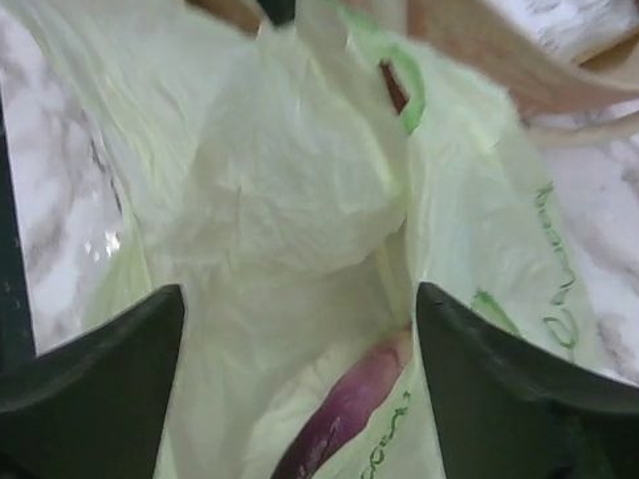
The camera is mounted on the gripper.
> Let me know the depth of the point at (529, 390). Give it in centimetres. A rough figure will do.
7 centimetres.
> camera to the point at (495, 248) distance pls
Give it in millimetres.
208 millimetres.
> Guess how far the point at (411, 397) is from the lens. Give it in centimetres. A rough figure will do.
21 centimetres.
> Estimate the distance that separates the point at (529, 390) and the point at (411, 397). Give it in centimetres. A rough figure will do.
14 centimetres.
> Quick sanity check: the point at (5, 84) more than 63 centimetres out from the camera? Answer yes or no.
No.
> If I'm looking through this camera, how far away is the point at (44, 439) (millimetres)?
72 millimetres.
